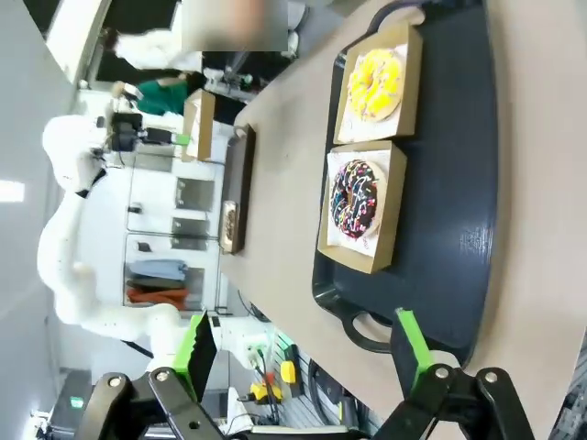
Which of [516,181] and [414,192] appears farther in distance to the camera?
[414,192]

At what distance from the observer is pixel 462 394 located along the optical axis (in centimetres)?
8.6

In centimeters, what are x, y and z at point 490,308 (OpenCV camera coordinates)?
(16.3, 6.9, 24.5)

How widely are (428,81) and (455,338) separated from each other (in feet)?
0.881

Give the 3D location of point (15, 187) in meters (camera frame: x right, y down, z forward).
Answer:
(-2.581, -0.366, 2.234)

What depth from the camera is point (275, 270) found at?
2.265 ft

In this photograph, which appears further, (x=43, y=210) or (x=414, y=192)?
(x=43, y=210)

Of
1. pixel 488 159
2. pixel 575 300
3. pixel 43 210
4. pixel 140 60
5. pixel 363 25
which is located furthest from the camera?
pixel 43 210

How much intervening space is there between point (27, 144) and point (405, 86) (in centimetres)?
344.5

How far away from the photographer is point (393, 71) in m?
0.336

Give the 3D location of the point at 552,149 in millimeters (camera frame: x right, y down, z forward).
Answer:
(196, -60, 199)

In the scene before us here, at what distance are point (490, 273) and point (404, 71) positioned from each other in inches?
8.92

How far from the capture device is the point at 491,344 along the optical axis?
238mm

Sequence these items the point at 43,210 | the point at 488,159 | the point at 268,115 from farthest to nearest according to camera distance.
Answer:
the point at 43,210 → the point at 268,115 → the point at 488,159

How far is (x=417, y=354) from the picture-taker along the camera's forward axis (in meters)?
0.101

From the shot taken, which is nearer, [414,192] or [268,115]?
[414,192]

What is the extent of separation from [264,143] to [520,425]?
2.755ft

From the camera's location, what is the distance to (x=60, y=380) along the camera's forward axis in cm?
334.8

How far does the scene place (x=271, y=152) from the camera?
2.553 feet

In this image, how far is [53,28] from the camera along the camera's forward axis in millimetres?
2771

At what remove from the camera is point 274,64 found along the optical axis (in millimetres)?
2616

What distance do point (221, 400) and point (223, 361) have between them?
1.966ft

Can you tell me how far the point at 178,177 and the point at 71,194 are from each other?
353.4 cm
